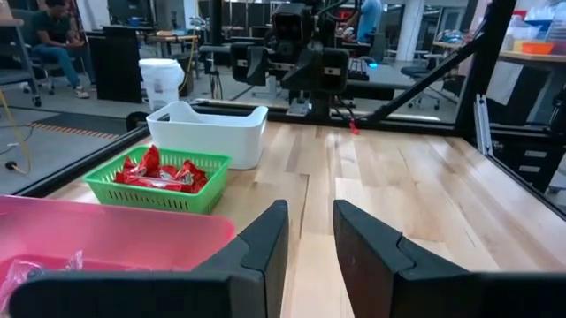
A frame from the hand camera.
Q: Quick sanity check: is the pink tray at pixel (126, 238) closer than 31 centimeters to the end effector tips?
A: yes
Q: Quick sanity check: is the white plastic bin at pixel (210, 133) closer than 90 centimeters to the end effector tips?
A: yes
